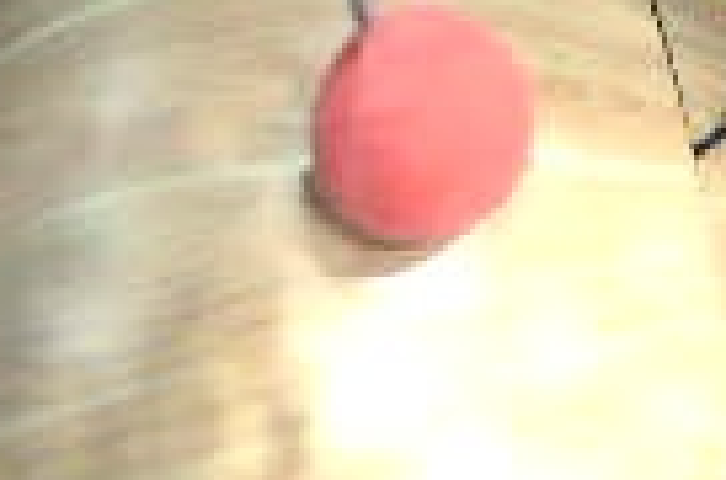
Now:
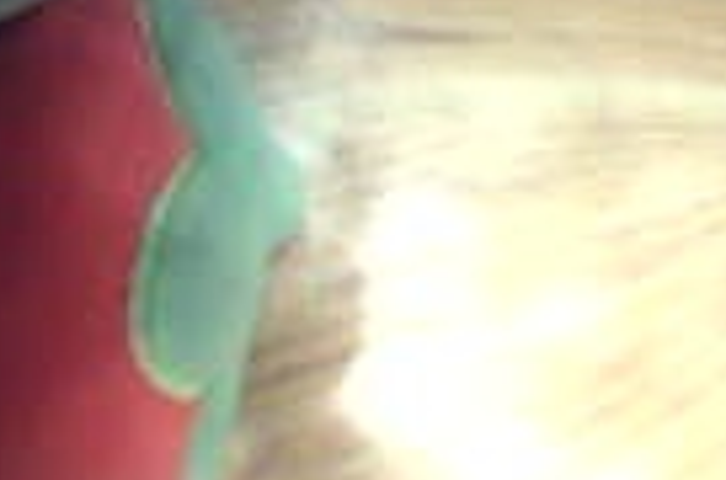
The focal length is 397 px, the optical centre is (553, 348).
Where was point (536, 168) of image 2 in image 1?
[593, 183]
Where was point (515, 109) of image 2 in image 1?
[590, 168]
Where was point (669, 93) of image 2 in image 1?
[632, 168]
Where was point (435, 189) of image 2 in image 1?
[572, 183]
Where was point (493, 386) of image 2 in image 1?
[579, 228]
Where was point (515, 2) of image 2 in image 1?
[592, 139]
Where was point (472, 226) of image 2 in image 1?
[579, 193]
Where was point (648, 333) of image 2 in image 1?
[618, 231]
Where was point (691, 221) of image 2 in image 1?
[634, 206]
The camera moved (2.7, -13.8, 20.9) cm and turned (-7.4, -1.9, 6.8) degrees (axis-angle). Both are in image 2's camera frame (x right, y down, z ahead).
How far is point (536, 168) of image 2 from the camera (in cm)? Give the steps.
In image 1: (593, 183)
Lens distortion: too large to triangulate
Depth ≈ 7.4 cm
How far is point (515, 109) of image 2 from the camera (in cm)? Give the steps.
In image 1: (590, 168)
Lens distortion: too large to triangulate
Depth ≈ 7.1 cm
